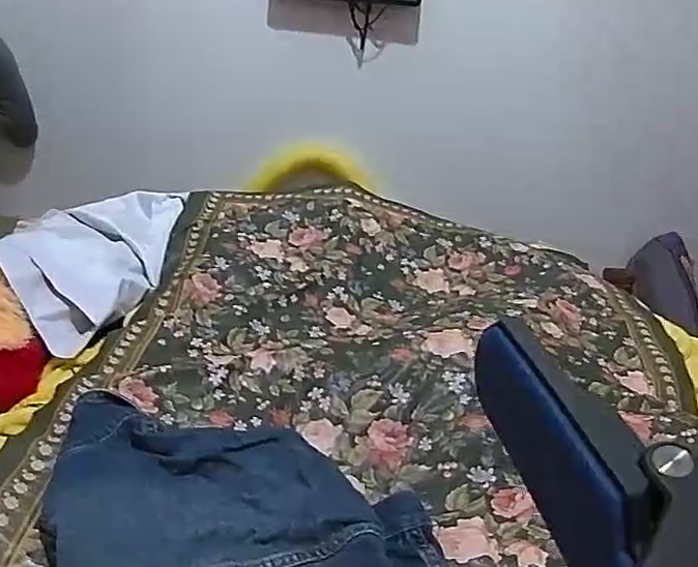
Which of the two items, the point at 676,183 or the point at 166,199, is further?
the point at 676,183

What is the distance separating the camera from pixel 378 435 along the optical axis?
651 mm

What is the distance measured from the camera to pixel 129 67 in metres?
1.68

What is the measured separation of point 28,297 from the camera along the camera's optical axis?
0.73 meters

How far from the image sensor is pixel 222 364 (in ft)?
2.29

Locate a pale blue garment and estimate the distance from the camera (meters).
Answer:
[88, 266], 0.838 meters

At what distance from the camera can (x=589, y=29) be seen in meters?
1.66

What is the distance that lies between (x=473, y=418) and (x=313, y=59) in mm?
1315

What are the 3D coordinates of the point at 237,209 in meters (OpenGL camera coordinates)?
(-0.190, 0.126, -1.072)

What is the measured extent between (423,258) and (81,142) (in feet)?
4.06

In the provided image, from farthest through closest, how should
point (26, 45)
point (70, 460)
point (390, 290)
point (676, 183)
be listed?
point (676, 183) > point (26, 45) > point (390, 290) > point (70, 460)

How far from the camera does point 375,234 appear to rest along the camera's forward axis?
104.4cm

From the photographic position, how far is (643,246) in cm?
188.3

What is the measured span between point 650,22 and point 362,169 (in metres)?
1.00

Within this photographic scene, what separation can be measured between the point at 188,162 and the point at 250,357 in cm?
122.6

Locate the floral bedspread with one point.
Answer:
(419, 307)

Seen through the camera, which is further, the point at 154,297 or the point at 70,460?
the point at 154,297

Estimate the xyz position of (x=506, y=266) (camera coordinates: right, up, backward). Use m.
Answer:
(0.259, 0.020, -1.023)

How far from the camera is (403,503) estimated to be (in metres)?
0.48
